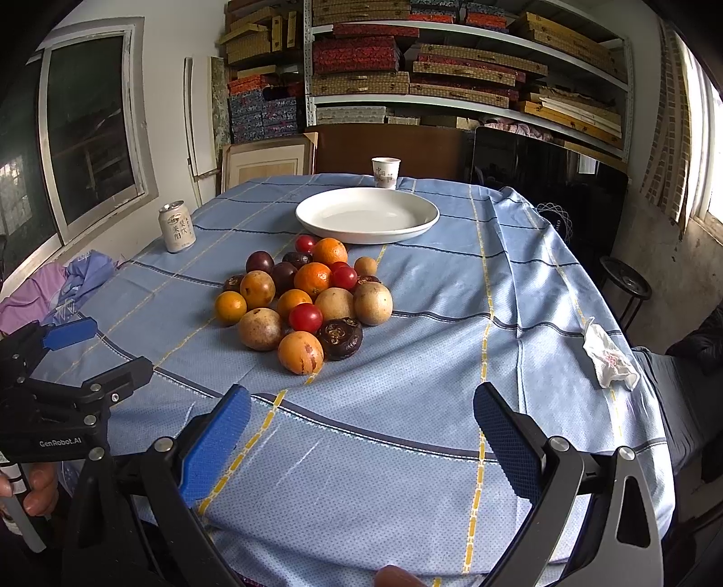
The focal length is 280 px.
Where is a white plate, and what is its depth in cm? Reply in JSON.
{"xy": [350, 215], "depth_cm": 53.5}
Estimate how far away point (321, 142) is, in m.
1.385
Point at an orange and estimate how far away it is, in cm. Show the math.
Position in the image: (312, 278)
Edges: (299, 269), (327, 288)
Apparent span = √((327 − 299)² + (288 − 269)²) = 34 px
Physical span ≈ 3.9 cm
Depth = focal length × physical span / apparent span = 280 × 3.9 / 34 = 32.1 cm
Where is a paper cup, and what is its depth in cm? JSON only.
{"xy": [385, 168], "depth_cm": 63.6}
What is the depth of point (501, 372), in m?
0.239
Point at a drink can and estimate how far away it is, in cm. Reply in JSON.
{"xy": [174, 219], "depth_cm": 41.1}
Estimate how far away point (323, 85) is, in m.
1.172
